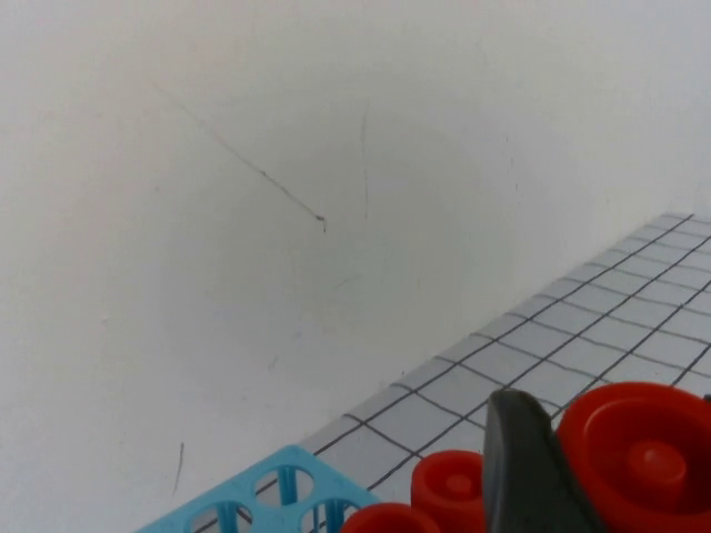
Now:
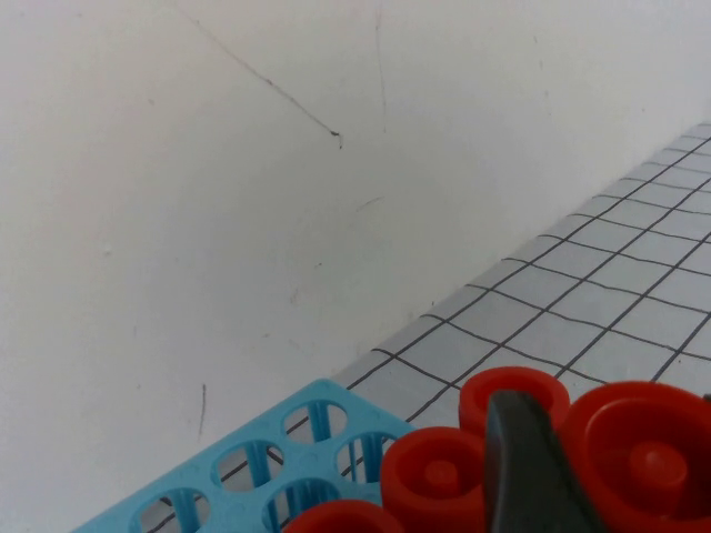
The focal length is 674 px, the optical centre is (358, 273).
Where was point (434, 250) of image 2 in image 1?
[406, 324]
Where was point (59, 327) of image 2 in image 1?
[56, 385]
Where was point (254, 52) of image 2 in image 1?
[252, 147]
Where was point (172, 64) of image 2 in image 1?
[179, 156]
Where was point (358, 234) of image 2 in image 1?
[336, 308]
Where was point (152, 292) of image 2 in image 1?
[143, 356]
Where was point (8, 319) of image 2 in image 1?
[12, 376]
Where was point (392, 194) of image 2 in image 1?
[369, 273]
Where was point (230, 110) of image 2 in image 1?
[227, 196]
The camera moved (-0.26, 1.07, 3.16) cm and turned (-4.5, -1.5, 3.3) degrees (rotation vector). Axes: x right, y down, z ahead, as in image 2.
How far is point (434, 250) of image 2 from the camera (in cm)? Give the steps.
Match in image 1: (406, 324)
Lens distortion: small
Without the rotation = (406, 324) rotated by (4.5, 1.5, -3.3) degrees = (425, 268)
Shift in y = 268 - 250 = 18 px
Pixels from centre = 268 - 273 = -5 px
Depth = (focal length * move down - pixels from centre * move ahead) / shift = (674 * 1.07 - (-5) * 3.16) / 18 = (721.18 - (-15.8)) / 18 = 736.98 / 18 = 40.9 cm
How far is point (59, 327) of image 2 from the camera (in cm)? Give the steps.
Match in image 1: (56, 385)
Lens distortion: small
Without the rotation = (56, 385) rotated by (4.5, 1.5, -3.3) degrees = (85, 347)
Shift in x = 85 - 59 = 26 px
Pixels from centre = 85 - 358 = -273 px
Depth = (focal length * move right - pixels from centre * move ahead) / shift = (674 * (-0.26) - (-273) * 3.16) / 26 = (-175.24 - (-862.68)) / 26 = 687.44 / 26 = 26.4 cm
